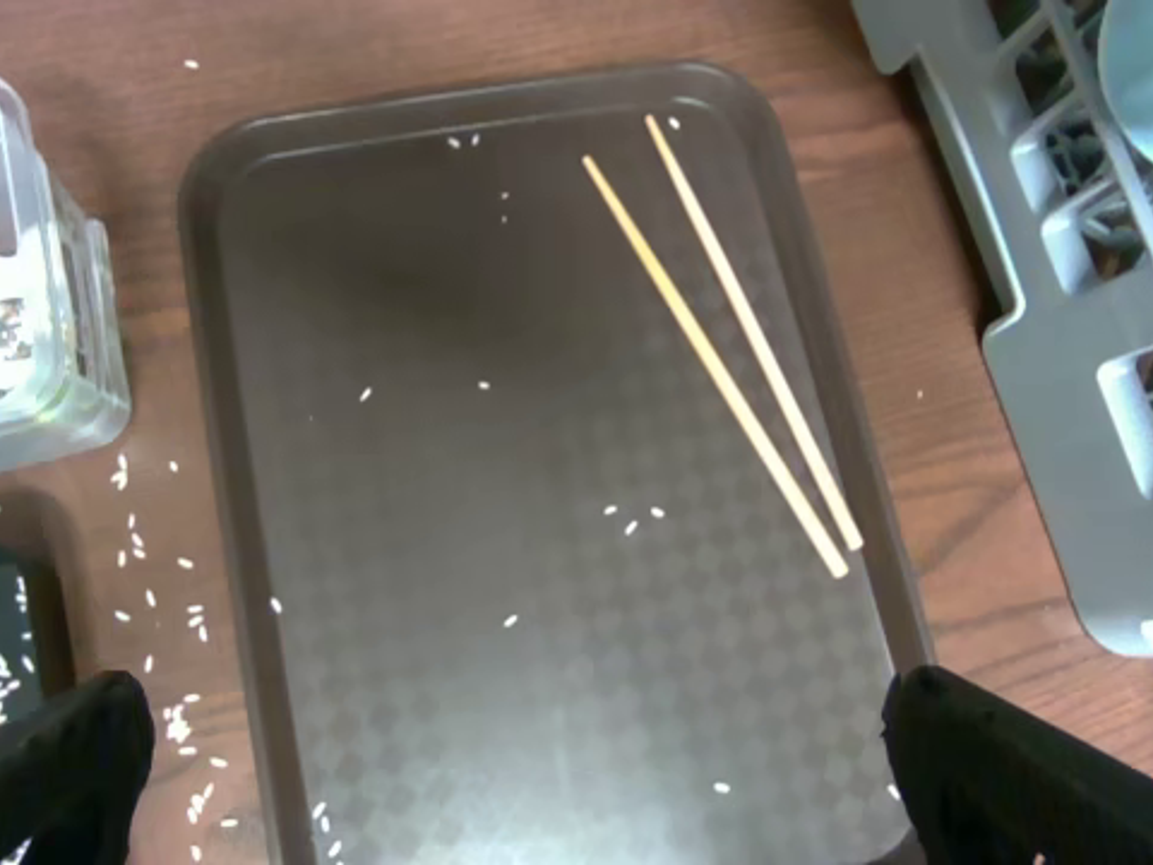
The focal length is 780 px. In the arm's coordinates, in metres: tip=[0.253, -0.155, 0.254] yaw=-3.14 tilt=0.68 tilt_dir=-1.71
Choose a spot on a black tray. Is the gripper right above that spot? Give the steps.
Black tray: at (642, 729)
Going straight down, the gripper lands at: (454, 631)
Error right in the picture ≈ 0.085 m
Error up in the picture ≈ -0.041 m
Picture right, in the arm's axes = (cos(yaw), sin(yaw)) = (cos(-3.14), sin(-3.14)) = (-1.000, -0.002)
Picture up, in the arm's axes = (-sin(yaw), cos(yaw)) = (0.002, -1.000)
Move = error right × picture right + error up × picture up = 0.085 × (-1.000, -0.002) + (-0.041) × (0.002, -1.000) = (-0.085, 0.041) m
Goal = tip + move = (0.253, -0.155) + (-0.085, 0.041) = (0.168, -0.114) m
Distance to move = √((-0.085)² + 0.041²) = 0.094 m
Lined up (within 0.02 m)? 0.094 ≥ 0.02, so no
